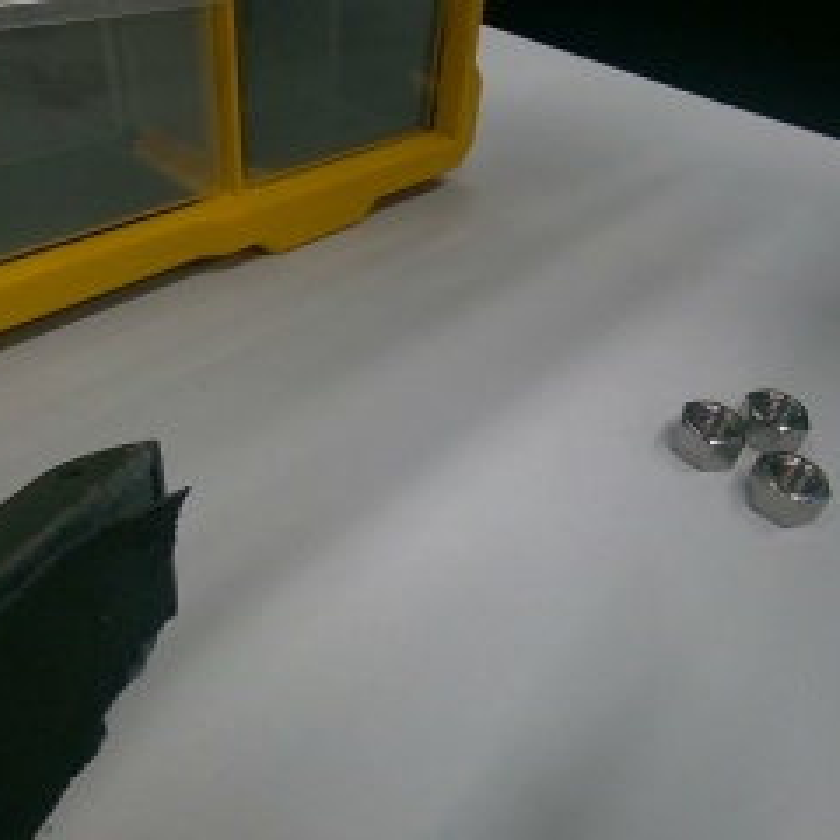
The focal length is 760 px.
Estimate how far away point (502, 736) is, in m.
0.168
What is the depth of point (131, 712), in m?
0.159
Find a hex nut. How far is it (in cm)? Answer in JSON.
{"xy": [778, 425], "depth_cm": 24.6}
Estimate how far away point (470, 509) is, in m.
0.217
